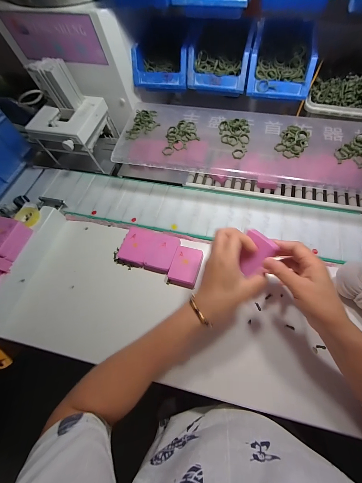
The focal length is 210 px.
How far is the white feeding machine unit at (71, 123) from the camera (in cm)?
48.2
